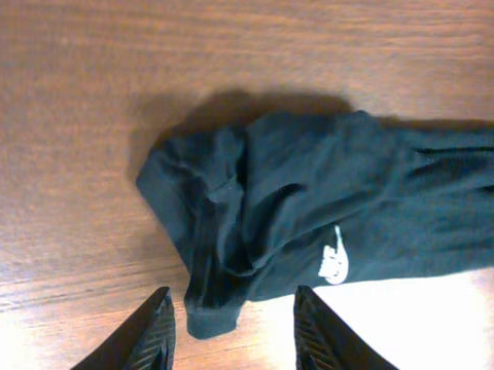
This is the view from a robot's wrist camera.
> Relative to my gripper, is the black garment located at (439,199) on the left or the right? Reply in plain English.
To center on the black garment, the arm must translate right.
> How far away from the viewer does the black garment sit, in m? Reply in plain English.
The range from the camera to the black garment is 0.266 meters.
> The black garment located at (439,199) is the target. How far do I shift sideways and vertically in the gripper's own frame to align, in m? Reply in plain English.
The in-plane displacement from the gripper axis to the black garment located at (439,199) amounts to 0.163 meters right and 0.055 meters down.
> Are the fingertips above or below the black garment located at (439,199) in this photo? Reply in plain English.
In the photo, the fingertips are below the black garment located at (439,199).
